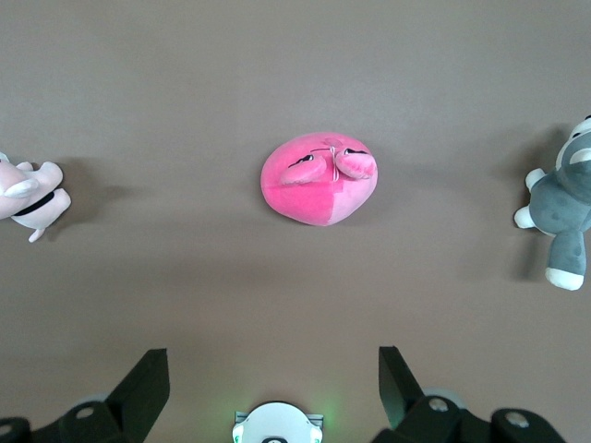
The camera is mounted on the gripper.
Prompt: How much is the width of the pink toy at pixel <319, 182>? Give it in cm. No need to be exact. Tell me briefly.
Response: 19 centimetres

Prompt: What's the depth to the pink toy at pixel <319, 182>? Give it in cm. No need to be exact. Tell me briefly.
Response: The camera is 51 centimetres from the pink toy at pixel <319, 182>.

